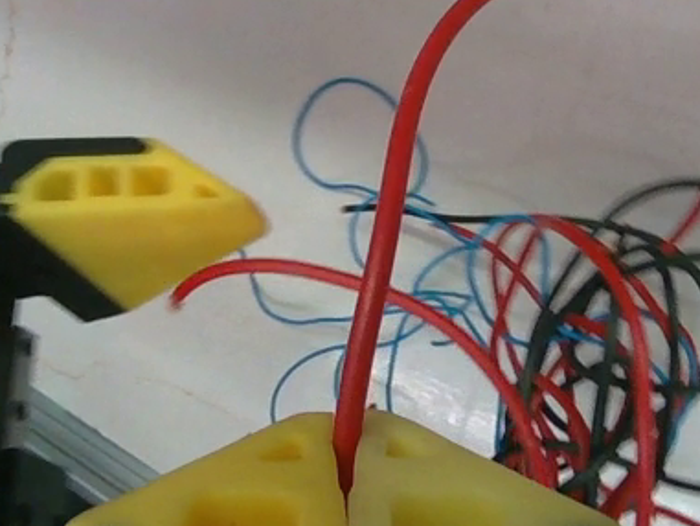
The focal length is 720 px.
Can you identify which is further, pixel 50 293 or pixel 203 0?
pixel 203 0

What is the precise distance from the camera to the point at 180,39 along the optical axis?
1.189 ft

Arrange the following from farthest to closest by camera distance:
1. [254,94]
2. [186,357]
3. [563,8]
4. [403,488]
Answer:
1. [186,357]
2. [254,94]
3. [563,8]
4. [403,488]

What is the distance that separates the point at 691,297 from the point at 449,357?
102 millimetres

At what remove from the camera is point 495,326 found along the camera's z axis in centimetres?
30.3

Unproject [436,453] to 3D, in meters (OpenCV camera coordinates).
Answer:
(0.009, 0.021, 0.081)

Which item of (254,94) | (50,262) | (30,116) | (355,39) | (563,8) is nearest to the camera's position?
(50,262)

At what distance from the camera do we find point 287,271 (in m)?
0.349

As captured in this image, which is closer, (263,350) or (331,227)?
(331,227)

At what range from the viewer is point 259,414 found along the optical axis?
0.374 meters

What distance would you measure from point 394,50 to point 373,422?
9.84 inches

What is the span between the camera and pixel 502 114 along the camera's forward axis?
0.295 m

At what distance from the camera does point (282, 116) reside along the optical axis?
0.343 meters

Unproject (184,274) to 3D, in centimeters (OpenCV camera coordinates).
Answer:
(-4.8, 0.3, 21.2)

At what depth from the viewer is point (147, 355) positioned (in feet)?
1.326

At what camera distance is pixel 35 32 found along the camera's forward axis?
0.409m

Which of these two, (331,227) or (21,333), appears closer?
(21,333)

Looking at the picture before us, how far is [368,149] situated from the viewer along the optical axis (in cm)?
32.5

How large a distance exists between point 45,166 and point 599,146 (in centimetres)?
20.2

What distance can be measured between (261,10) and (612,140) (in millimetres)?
174

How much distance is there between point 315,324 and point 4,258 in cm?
17.9

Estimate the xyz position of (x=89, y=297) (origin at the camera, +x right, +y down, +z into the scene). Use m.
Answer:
(-0.078, 0.010, 0.215)

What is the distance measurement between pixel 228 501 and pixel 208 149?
0.308m
